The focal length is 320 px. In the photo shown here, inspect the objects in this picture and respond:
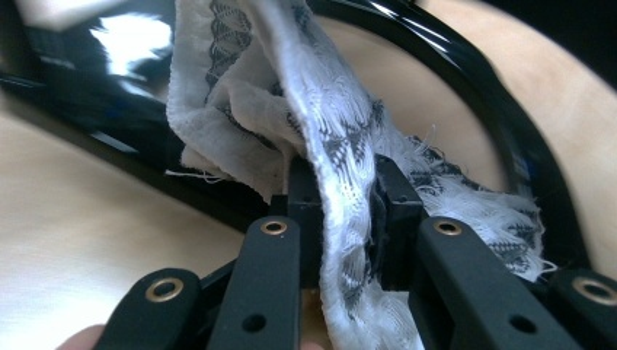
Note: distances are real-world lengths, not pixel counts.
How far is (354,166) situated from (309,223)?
2.1cm

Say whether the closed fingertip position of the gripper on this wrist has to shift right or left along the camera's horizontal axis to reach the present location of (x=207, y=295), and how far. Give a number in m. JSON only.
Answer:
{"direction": "left", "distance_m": 0.031}

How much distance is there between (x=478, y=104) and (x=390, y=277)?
0.208 m

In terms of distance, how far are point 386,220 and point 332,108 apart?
1.37 inches

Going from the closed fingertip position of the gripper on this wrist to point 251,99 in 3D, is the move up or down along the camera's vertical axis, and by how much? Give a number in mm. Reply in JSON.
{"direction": "up", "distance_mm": 26}

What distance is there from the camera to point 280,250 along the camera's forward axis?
0.216 feet

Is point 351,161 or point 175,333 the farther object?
point 351,161

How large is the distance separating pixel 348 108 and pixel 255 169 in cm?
4.0

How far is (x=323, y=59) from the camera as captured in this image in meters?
0.097

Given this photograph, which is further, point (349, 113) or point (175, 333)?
point (349, 113)

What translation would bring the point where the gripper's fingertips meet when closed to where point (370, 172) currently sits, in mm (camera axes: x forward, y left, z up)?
(-21, -8, 3)

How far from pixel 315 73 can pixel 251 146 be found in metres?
0.035

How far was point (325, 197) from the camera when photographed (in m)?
0.080

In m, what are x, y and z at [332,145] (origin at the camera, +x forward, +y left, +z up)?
(0.087, -0.007, 0.008)

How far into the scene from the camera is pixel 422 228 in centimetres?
7.3

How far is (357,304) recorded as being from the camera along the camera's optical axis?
0.277 ft

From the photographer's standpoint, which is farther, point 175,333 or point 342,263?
point 342,263

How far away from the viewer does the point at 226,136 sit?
0.367 ft

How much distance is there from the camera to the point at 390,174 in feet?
0.307

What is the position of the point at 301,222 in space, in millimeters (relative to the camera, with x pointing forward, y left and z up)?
(80, 2, -12)

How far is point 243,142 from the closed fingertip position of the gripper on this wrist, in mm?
35

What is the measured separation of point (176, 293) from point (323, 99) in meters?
0.061

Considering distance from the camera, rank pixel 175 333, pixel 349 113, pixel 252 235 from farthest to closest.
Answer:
pixel 349 113 > pixel 252 235 > pixel 175 333

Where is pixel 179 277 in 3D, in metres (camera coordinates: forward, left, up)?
(0.061, 0.025, -0.020)

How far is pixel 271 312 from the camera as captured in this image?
0.051 metres

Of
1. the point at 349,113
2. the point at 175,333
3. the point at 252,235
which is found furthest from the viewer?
the point at 349,113

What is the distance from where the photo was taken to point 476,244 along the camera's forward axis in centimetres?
6.8
